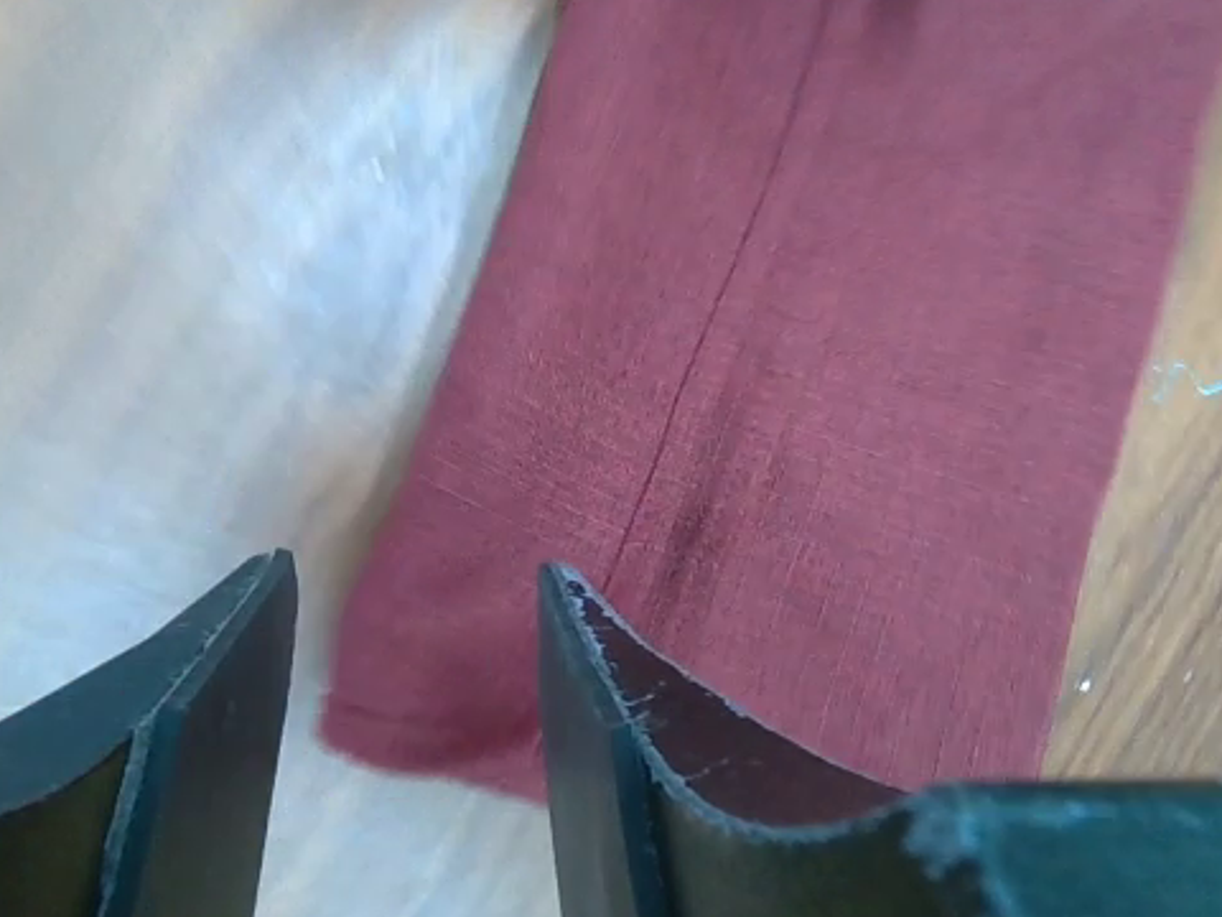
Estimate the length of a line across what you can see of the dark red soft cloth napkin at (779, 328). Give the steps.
Physical size ≈ 17.4 cm
Edges: (490, 252), (1123, 419)
Size in the image = √((1123 - 490)² + (419 - 252)²) = 655 px
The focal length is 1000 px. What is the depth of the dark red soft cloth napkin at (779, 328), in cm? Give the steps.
Distance from the camera = focal length × physical size / size in the image = 1000 × 17.4 / 655 = 26.6 cm
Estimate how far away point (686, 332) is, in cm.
24.2
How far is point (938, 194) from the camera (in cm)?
24.8
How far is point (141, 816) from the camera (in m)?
0.074
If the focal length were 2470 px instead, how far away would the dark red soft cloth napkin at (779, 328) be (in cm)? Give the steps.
Distance from the camera = focal length × physical size / size in the image = 2470 × 17.4 / 655 = 65.6 cm
